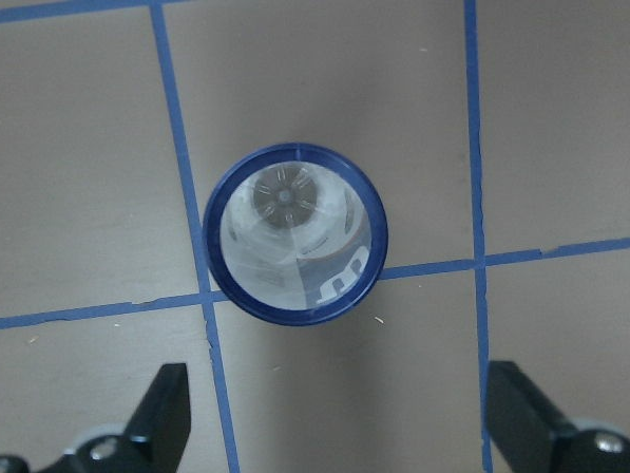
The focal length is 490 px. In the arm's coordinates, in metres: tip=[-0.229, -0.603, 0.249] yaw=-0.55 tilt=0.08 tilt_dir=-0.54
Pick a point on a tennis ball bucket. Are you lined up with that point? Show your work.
Tennis ball bucket: at (265, 216)
Where the gripper would land: (296, 237)
Offset right in the picture ≈ -0.025 m
Offset up in the picture ≈ 0.018 m
Picture right, in the arm's axes = (cos(yaw), sin(yaw)) = (cos(-0.55), sin(-0.55)) = (0.853, -0.523)
Picture up, in the arm's axes = (-sin(yaw), cos(yaw)) = (0.523, 0.853)
Move = offset right · picture right + offset up · picture up = -0.025 · (0.853, -0.523) + 0.018 · (0.523, 0.853) = (-0.012, 0.028) m
Goal = tip + move = (-0.229, -0.603) + (-0.012, 0.028) = (-0.241, -0.575) m
Length of the move = √((-0.012)² + 0.028²) = 0.030 m
Lined up (within 0.02 m)? 0.030 ≥ 0.02, so no
